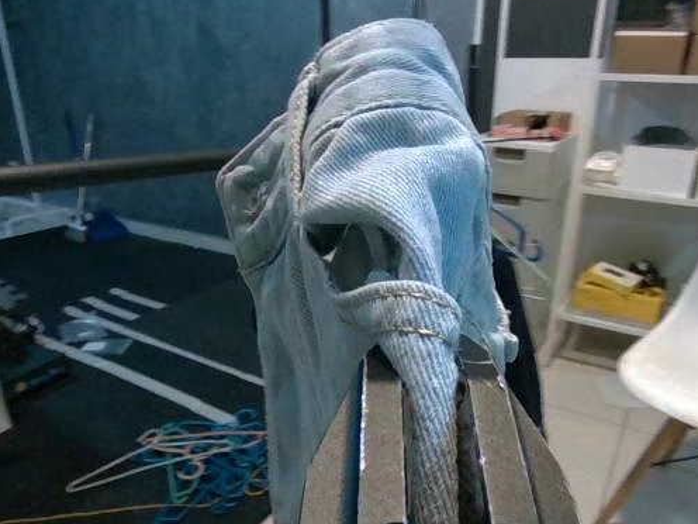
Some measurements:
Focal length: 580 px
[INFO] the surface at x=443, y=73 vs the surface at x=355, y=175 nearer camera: the surface at x=355, y=175
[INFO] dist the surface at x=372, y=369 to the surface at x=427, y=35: 4.5 in
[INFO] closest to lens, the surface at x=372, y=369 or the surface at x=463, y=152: the surface at x=372, y=369
